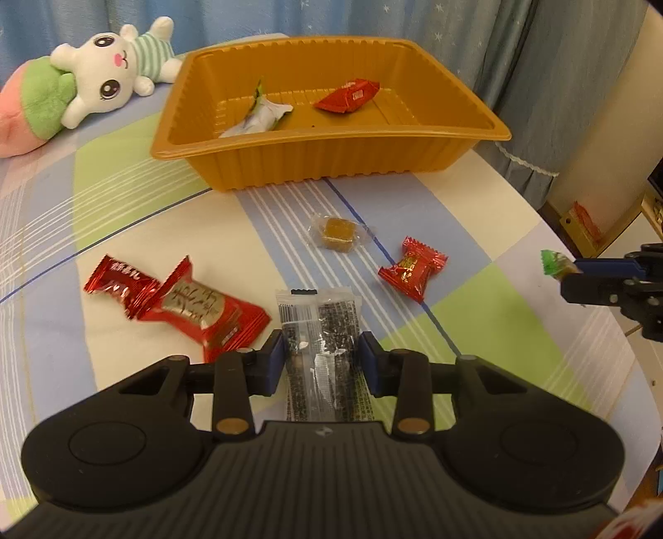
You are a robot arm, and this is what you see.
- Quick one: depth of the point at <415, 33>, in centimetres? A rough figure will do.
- Close to 77cm.
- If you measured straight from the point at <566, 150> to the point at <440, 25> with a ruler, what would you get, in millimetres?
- My estimate is 672mm.
